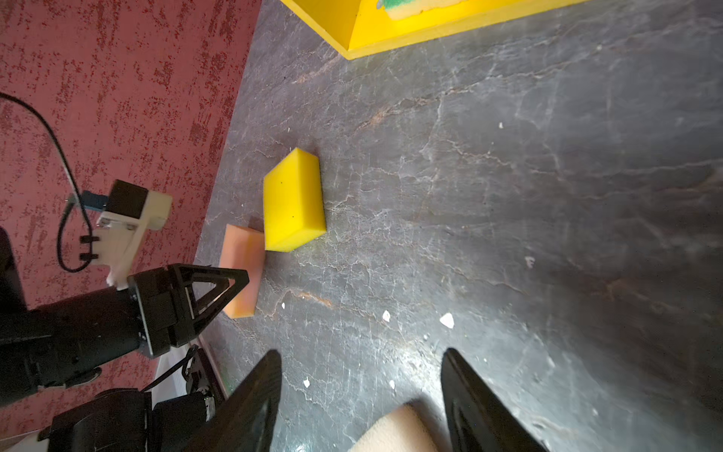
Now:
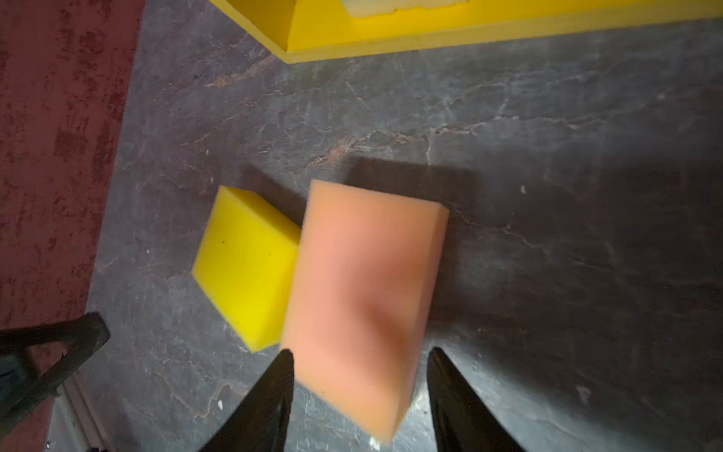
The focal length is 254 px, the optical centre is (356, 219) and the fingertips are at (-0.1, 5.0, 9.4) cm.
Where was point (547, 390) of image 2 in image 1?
[505, 262]
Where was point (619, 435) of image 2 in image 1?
[551, 287]
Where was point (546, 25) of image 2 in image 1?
[524, 7]
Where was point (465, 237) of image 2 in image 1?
[459, 164]
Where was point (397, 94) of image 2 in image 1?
[421, 71]
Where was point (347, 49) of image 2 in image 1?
[389, 43]
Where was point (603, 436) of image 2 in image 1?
[541, 289]
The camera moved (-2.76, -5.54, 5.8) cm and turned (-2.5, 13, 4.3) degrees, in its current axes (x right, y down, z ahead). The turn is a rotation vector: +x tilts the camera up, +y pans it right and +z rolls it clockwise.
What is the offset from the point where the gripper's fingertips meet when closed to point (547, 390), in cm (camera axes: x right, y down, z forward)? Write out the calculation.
In image 1: (505, 262)
Lens distortion: small
With the camera's turn undone = (505, 262) rotated by (2.5, -13, -4.3) degrees = (437, 239)
Parallax in y = 239 - 390 = -151 px
Pixels from centre = 239 - 219 = 20 px
Depth = (focal length * move down - pixels from centre * move ahead) / parallax = (254 * (-5.54) - 20 * 5.8) / (-151) = (-1407.16 - 116) / (-151) = -1523.16 / (-151) = 10.1 cm
Right of the camera ≈ 7.6 cm
Down from the camera ≈ 6.4 cm
Offset = (right, down, depth) - fingertips = (7.6, 6.4, 10.1) - (-0.1, 5.0, 9.4) = (7.7, 1.4, 0.7) cm
Between the fingers? no
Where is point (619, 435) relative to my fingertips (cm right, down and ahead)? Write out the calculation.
In image 1: (551, 287)
Lens distortion: small
With the camera's turn undone = (551, 287) rotated by (2.5, -13, -4.3) degrees = (474, 257)
Parallax in y = 257 - 435 = -178 px
Pixels from centre = 257 - 219 = 38 px
Depth = (focal length * move down - pixels from centre * move ahead) / parallax = (254 * (-5.54) - 38 * 5.8) / (-178) = (-1407.16 - 220.4) / (-178) = -1627.56 / (-178) = 9.1 cm
Right of the camera ≈ 9.4 cm
Down from the camera ≈ 7.3 cm
Offset = (right, down, depth) - fingertips = (9.4, 7.3, 9.1) - (-0.1, 5.0, 9.4) = (9.5, 2.3, -0.3) cm
Between the fingers? no
